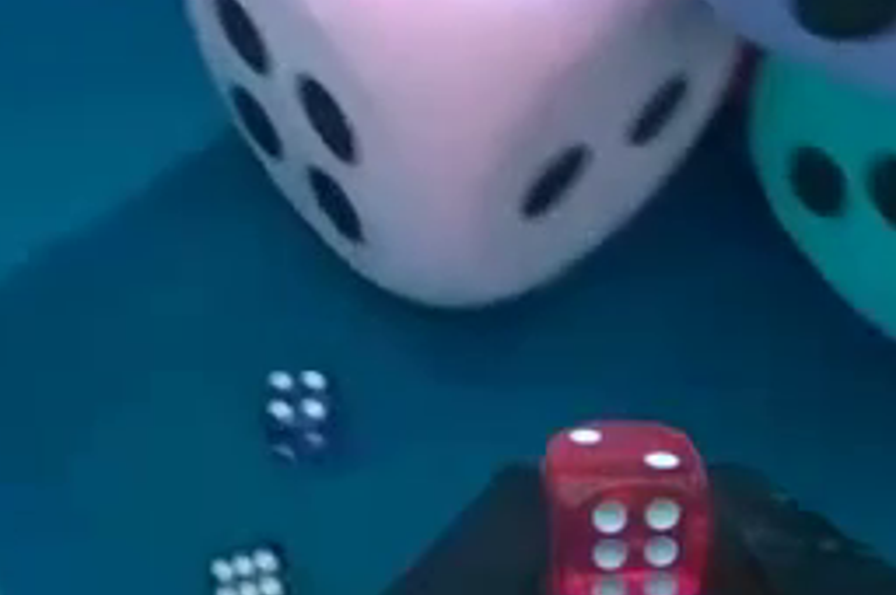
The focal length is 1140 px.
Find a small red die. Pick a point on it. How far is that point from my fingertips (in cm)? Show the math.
Where the fingertips would meet: pixel (630, 511), depth ≈ 11.0 cm
Small red die: pixel (624, 470), depth ≈ 9.7 cm
Forward = object depth − fingertip depth = 9.7 − 11.0 = -1.3 cm
Right of the fingertips ≈ -0.2 cm
Down from the fingertips ≈ -0.6 cm
Distance = √(forward² + right² + down²) = √((-1.3)² + (-0.2)² + (-0.6)²) = 1.4 cm
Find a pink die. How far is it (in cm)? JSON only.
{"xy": [467, 50], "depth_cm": 17.1}
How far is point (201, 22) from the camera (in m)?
0.207
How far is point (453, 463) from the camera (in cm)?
21.9
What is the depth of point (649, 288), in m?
0.241
